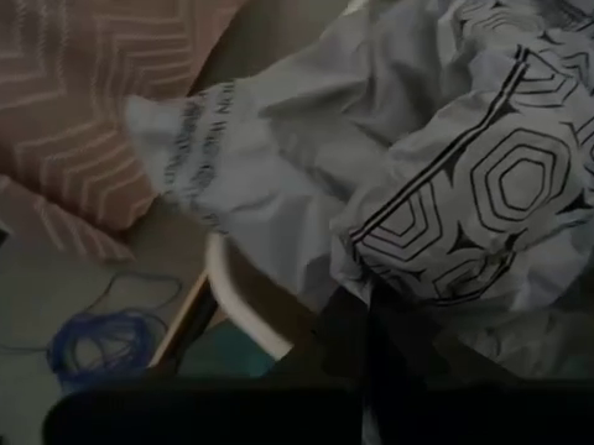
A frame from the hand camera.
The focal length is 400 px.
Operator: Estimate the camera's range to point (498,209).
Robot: Estimated at 10.2 cm.
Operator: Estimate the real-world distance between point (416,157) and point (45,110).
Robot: Looks like 92.9 cm.
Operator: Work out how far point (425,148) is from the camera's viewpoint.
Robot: Somewhere near 10.3 cm.
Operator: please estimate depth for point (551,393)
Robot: Its depth is about 3.3 cm.
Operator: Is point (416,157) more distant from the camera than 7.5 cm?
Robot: yes
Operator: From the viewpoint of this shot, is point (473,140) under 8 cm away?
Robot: no
